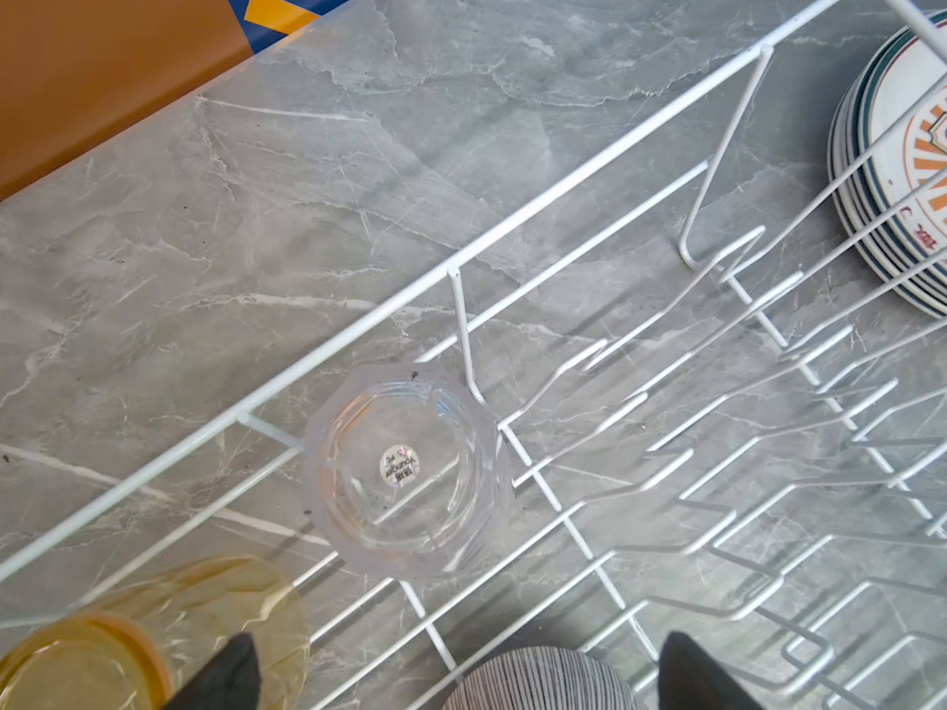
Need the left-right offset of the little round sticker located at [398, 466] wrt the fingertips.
For the little round sticker located at [398, 466]: 1.8 centimetres to the left.
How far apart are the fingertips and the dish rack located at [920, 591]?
I'd put it at 28.4 centimetres.
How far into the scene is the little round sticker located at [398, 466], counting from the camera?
Roughly 15.7 centimetres from the viewpoint.
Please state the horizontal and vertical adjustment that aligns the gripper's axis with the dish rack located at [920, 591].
Aligning the claw with the dish rack located at [920, 591] in the gripper's frame takes 23.8 centimetres to the right and 10.8 centimetres down.
